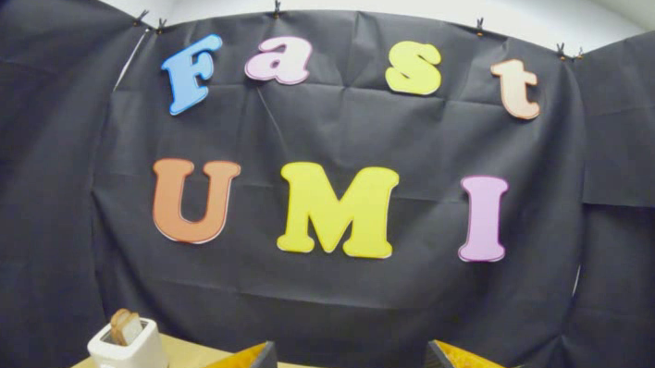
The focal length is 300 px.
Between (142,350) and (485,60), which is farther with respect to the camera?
(485,60)

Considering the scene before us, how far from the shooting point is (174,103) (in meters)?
0.94

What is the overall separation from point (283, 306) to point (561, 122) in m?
1.22

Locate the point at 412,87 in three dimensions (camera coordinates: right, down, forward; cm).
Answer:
(27.4, -38.3, 93.5)

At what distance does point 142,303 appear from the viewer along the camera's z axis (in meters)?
0.82

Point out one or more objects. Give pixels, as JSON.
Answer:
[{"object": "white toaster", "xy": [128, 355]}]

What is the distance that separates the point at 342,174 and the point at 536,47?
1.06 meters

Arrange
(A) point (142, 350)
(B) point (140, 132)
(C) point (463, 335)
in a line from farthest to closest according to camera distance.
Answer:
(B) point (140, 132)
(C) point (463, 335)
(A) point (142, 350)

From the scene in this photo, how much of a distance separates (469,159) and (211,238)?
2.822 feet

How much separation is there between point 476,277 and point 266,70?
1.04 m

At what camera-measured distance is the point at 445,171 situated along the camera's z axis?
0.88 metres

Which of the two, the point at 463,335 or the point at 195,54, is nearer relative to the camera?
the point at 463,335

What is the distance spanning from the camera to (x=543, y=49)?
0.90 meters

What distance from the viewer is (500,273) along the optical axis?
31.20 inches

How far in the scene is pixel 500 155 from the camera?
2.839 feet

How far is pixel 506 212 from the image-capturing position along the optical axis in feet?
2.71

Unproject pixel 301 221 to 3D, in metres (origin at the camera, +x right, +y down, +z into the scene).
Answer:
(-0.079, 0.125, 0.871)

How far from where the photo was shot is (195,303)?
2.704ft
